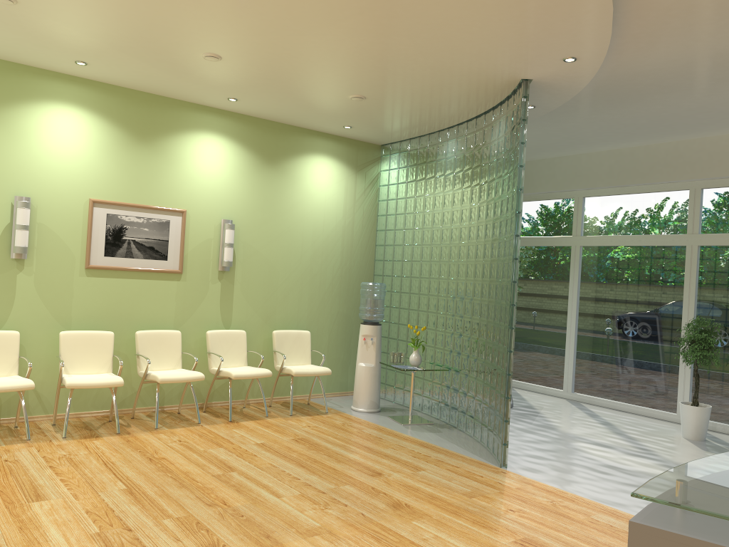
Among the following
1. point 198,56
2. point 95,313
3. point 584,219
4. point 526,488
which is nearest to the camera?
point 526,488

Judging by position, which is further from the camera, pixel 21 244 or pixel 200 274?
pixel 200 274

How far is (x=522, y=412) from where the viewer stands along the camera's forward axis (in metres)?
7.87

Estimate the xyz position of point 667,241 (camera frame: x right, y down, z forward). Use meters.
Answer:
(3.85, -0.40, 8.03)

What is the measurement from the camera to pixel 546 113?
6.47 m

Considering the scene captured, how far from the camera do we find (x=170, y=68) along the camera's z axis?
5.75 meters

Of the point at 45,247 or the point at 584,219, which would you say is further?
the point at 584,219

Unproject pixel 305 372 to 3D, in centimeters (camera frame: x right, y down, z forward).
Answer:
(-66, 110, 697)

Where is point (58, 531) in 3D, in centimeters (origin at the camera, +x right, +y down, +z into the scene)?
(-176, 148, 362)

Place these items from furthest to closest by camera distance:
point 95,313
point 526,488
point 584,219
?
point 584,219 > point 95,313 > point 526,488

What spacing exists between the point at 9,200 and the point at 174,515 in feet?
11.7

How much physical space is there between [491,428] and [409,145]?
12.4 ft

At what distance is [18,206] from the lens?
19.0ft

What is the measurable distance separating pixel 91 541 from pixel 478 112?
5.19m

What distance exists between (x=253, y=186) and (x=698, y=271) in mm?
5489

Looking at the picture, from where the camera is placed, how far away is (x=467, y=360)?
6.64 meters

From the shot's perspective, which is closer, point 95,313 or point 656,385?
point 95,313

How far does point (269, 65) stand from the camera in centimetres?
548

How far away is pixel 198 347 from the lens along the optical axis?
23.0 ft

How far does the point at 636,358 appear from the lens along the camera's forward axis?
830 cm

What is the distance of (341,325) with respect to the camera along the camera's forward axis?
8200 mm

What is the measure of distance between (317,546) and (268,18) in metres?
3.50

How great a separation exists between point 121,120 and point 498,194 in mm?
3877
